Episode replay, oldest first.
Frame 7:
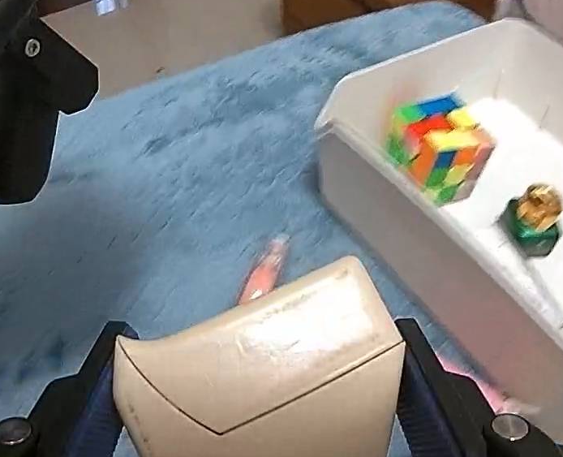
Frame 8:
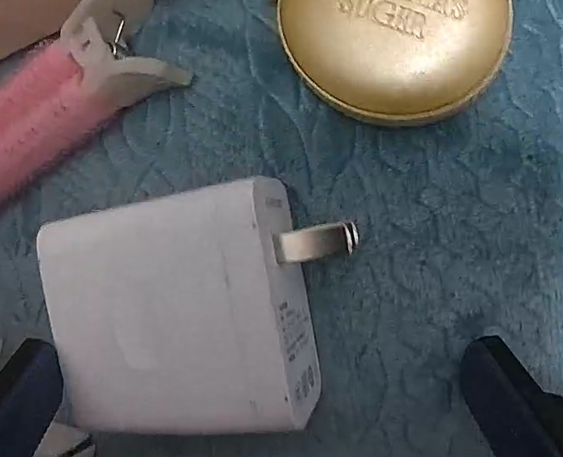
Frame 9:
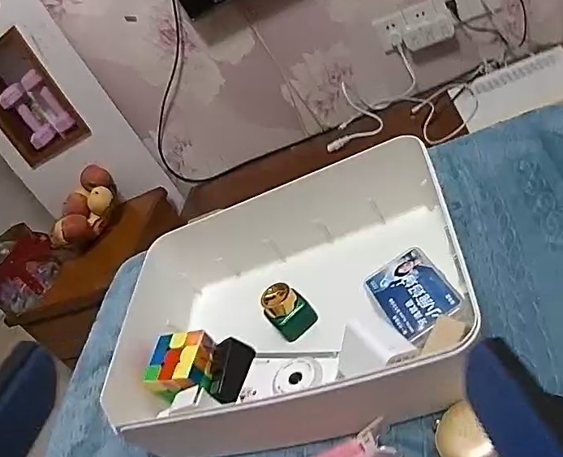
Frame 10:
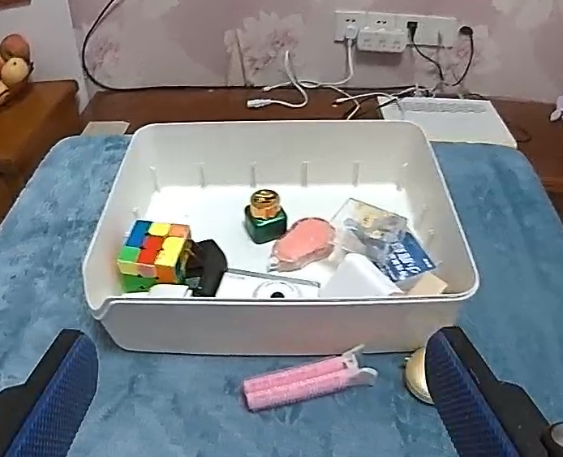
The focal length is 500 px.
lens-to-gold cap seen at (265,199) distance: 0.508 m
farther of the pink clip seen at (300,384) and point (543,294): point (543,294)
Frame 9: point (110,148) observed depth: 1.387 m
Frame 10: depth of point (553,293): 0.457 m
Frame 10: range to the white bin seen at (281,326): 0.381 m
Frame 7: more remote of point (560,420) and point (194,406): point (560,420)
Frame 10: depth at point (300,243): 0.495 m
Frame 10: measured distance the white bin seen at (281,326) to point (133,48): 1.202 m
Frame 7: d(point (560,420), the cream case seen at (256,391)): 0.218 m
